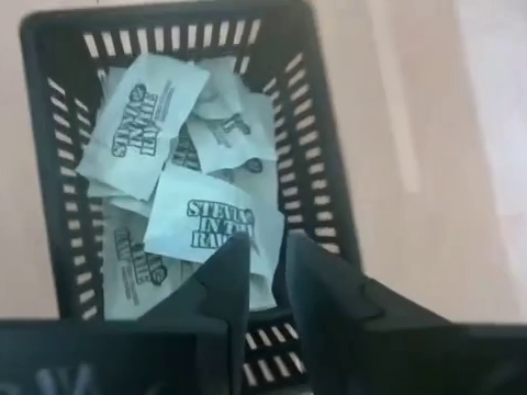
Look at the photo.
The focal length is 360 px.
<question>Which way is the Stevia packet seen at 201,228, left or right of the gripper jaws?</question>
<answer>The answer is left.</answer>
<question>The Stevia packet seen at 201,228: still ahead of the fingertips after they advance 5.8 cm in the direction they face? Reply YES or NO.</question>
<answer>NO</answer>
